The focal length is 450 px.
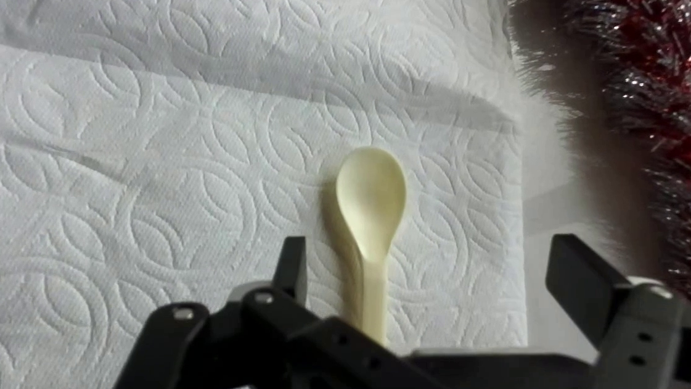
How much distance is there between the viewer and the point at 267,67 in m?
0.23

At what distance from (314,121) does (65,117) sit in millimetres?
111

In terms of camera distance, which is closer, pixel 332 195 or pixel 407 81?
pixel 332 195

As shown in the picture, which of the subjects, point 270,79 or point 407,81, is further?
point 407,81

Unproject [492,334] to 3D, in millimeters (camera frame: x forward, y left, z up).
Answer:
(223, -72, -69)

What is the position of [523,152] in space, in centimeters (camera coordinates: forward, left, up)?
(26.0, -10.2, 2.4)

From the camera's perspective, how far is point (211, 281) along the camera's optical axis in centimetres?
19.5

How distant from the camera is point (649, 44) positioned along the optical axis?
269 millimetres

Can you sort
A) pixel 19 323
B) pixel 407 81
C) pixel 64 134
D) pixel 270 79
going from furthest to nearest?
pixel 407 81
pixel 270 79
pixel 64 134
pixel 19 323

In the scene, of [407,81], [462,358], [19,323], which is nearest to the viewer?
[462,358]

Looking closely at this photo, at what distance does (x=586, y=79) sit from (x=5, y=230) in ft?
1.05

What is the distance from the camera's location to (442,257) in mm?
228

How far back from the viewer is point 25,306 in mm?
174

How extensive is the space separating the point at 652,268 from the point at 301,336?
25.4 cm

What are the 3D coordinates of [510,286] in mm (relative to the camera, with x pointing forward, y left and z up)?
(233, -85, -48)

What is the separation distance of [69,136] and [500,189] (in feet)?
0.69

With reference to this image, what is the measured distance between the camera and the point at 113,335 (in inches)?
7.06

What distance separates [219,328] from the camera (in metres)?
0.11

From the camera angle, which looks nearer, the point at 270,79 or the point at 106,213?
the point at 106,213

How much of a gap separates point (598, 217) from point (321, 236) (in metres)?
0.17

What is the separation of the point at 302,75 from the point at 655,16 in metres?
0.21

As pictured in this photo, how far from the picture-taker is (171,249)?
19.4 centimetres

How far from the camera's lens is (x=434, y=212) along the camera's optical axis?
234 mm
